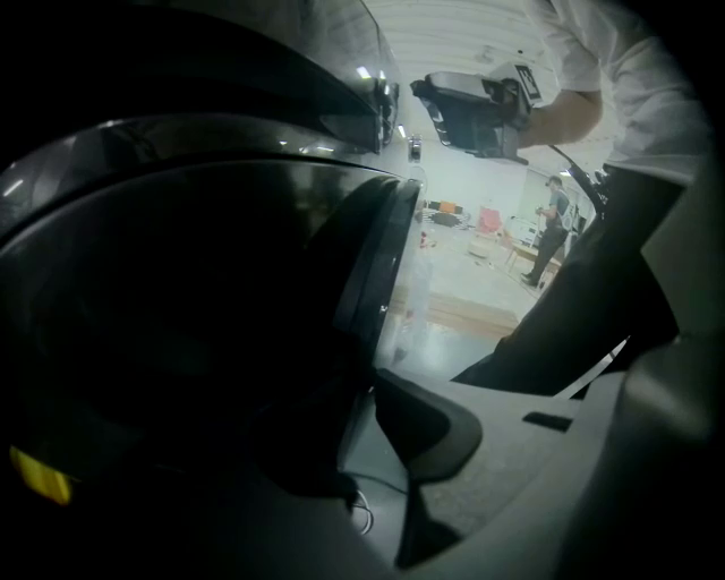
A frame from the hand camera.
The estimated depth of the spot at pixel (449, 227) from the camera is 207 in.
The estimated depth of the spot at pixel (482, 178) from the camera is 176 in.
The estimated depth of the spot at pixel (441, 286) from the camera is 70 in.
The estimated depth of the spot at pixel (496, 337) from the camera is 40 in.
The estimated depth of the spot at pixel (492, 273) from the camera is 88 in.
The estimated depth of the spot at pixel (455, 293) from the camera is 64 in.
